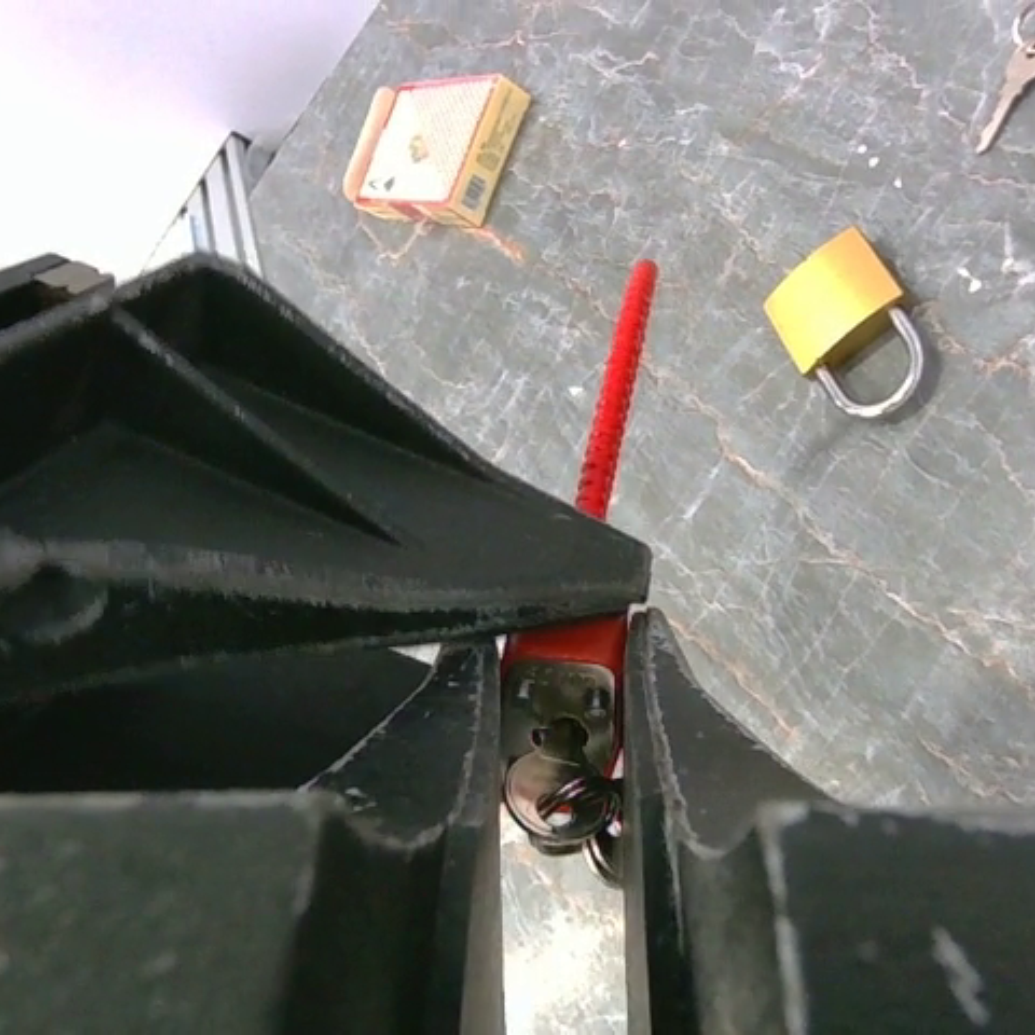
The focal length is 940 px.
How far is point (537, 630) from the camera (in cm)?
13.0
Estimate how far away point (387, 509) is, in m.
0.130
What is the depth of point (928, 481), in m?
0.252
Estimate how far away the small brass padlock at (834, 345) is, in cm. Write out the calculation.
Physical size ~ 3.4 cm
Opposite edges: (798, 371), (901, 299)
Apparent size = sqrt((901 - 798)**2 + (371 - 299)**2) = 126 px
Distance = focal length * physical size / apparent size = 940 * 3.4 / 126 = 25.4 cm
